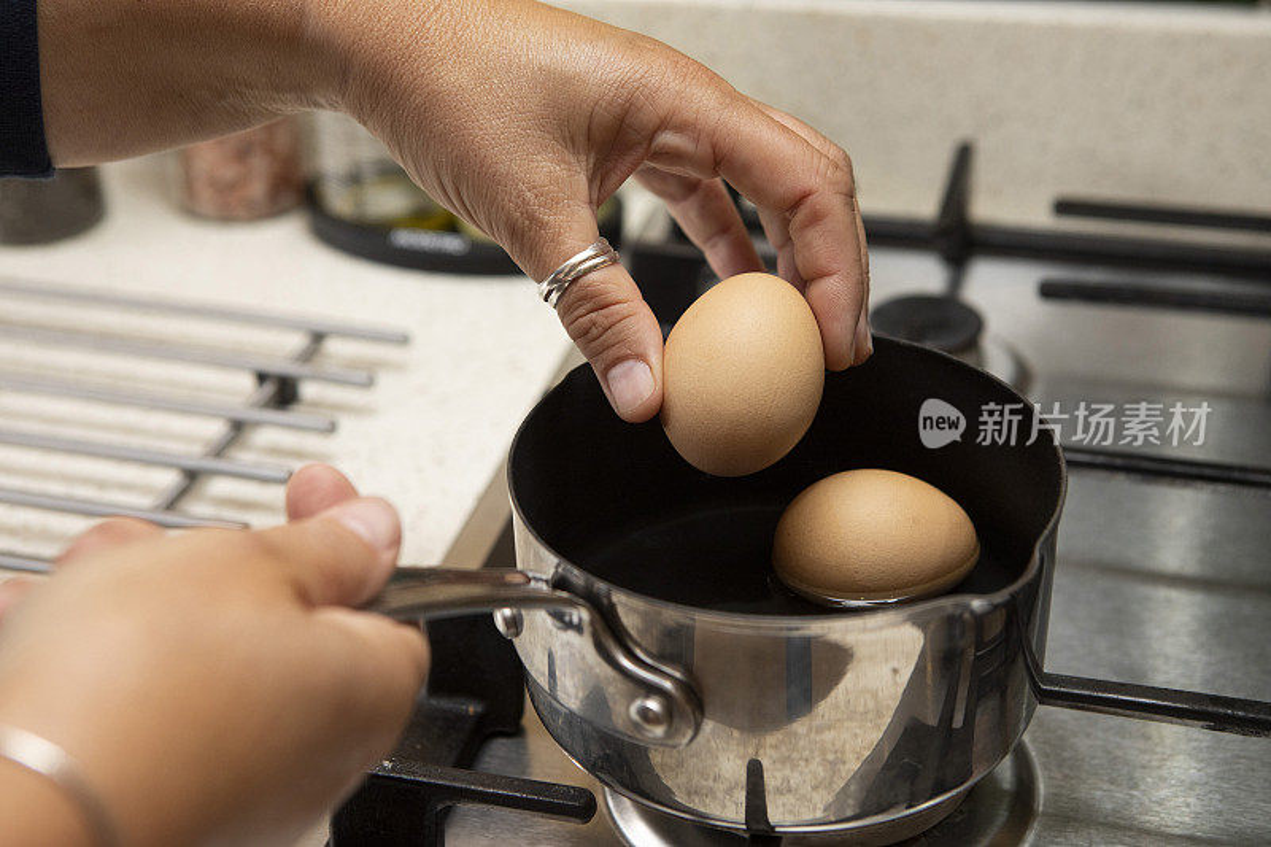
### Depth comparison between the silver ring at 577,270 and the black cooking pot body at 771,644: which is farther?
The silver ring.

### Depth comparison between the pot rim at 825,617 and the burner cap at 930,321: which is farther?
The burner cap.

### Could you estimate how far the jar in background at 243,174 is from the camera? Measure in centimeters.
89.7 cm.

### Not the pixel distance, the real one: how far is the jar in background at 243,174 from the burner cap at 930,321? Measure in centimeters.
35.6 cm.

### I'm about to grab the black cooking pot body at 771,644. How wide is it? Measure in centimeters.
13.9 cm.

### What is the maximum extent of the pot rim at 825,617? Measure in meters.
0.123 m.

